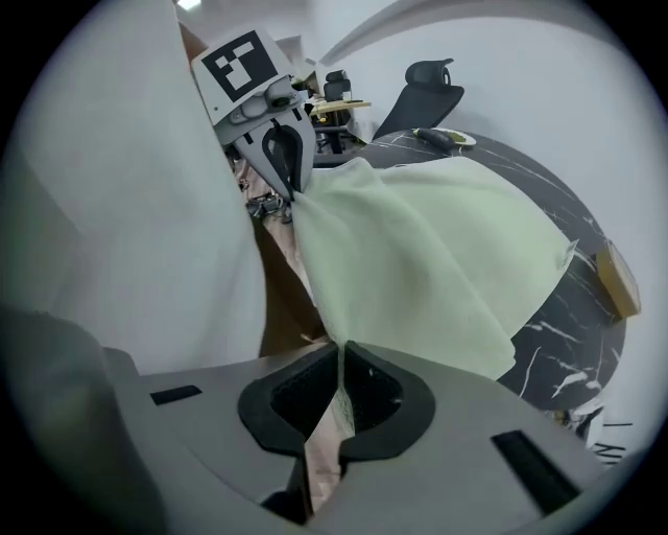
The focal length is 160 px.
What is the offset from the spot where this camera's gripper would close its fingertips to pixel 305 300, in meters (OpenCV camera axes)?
(-0.096, 0.052, 0.355)

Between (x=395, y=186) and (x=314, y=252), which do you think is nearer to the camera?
(x=314, y=252)

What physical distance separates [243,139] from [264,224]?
1.439 m

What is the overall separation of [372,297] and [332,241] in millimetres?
65

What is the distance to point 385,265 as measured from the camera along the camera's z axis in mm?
142

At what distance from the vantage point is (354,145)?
6.757ft

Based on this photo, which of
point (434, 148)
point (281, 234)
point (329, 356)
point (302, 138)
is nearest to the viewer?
point (329, 356)

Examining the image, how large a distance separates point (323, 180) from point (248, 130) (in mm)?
112

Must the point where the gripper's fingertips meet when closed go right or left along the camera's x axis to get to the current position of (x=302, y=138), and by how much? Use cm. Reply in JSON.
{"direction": "left", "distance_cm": 4.0}

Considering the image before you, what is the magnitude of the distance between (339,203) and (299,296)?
0.312 meters

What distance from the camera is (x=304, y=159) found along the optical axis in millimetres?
178

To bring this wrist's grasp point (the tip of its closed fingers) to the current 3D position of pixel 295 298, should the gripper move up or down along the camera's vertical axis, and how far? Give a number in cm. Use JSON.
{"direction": "down", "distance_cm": 3.5}

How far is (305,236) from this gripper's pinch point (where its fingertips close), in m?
0.097

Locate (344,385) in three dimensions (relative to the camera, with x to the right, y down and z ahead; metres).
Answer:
(0.004, 0.085, 0.097)

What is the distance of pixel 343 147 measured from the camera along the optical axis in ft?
6.771

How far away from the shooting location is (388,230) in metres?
0.154

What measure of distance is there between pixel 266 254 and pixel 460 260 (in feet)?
0.958

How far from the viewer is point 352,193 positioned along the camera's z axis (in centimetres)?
18.0

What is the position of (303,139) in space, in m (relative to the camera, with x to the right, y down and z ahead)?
(-0.046, -0.157, 0.164)

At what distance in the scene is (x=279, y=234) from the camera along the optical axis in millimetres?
1310

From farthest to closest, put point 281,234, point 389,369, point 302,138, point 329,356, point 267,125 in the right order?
point 281,234 > point 302,138 > point 267,125 > point 329,356 > point 389,369

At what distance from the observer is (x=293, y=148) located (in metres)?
0.172

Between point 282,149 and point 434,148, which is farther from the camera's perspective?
point 434,148

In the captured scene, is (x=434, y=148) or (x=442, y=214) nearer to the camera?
(x=442, y=214)

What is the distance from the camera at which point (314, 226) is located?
6.27 inches

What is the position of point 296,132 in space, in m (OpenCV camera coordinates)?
(-0.052, -0.161, 0.154)

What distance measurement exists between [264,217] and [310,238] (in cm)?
155.3
